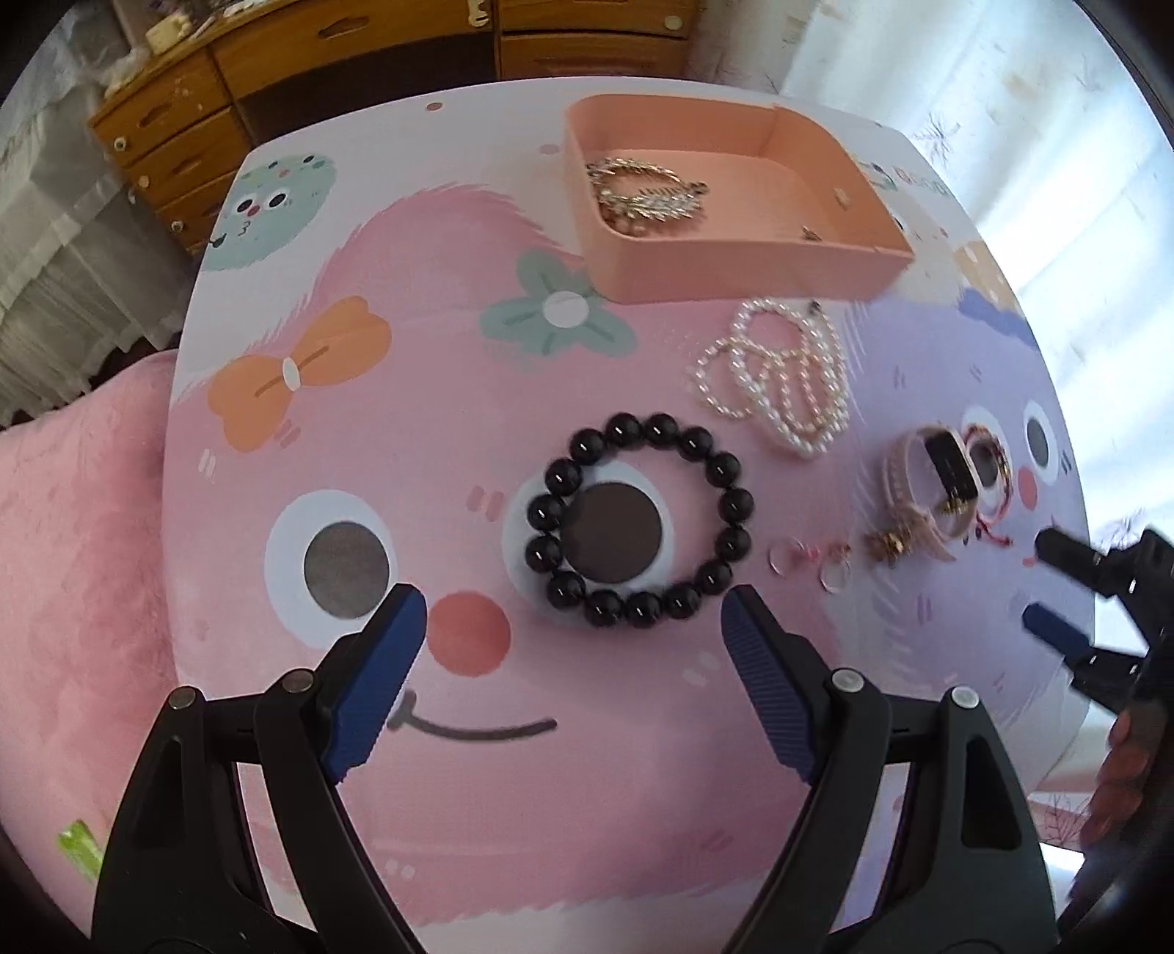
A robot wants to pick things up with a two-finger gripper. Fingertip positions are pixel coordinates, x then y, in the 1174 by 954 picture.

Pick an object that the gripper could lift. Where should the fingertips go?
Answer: [[665, 555], [712, 629]]

